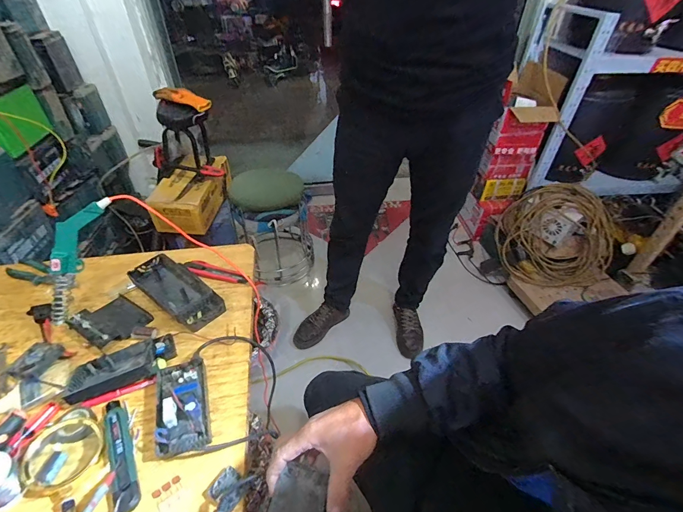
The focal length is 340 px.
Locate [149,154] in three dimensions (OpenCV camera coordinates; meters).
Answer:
(-0.893, -0.471, 1.570)

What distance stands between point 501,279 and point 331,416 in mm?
1267

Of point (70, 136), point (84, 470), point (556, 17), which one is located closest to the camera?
point (84, 470)

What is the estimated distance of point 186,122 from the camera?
4.341ft

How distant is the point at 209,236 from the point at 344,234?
725 millimetres

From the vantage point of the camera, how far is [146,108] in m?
1.447

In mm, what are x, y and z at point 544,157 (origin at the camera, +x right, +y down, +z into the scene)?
(882, -429, 1464)

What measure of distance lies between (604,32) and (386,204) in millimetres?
1133

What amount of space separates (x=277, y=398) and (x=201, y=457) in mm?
655

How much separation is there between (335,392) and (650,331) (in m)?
0.658

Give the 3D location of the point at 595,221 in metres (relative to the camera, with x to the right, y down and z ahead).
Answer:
(1.039, -0.139, 1.378)

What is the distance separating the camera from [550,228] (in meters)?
1.381

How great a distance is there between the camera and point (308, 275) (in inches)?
60.37

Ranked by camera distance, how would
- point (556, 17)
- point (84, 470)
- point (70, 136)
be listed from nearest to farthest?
point (84, 470) → point (70, 136) → point (556, 17)

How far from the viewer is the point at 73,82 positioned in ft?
4.181

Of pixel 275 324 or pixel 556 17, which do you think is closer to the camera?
pixel 275 324

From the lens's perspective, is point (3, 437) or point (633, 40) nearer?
point (3, 437)

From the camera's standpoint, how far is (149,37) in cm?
137.3

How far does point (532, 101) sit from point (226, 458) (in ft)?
5.253

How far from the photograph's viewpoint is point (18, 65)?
0.985m

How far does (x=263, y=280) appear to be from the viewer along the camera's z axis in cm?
143.1

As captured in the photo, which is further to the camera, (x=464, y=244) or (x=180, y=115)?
(x=464, y=244)

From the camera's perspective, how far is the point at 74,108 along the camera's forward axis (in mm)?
1258
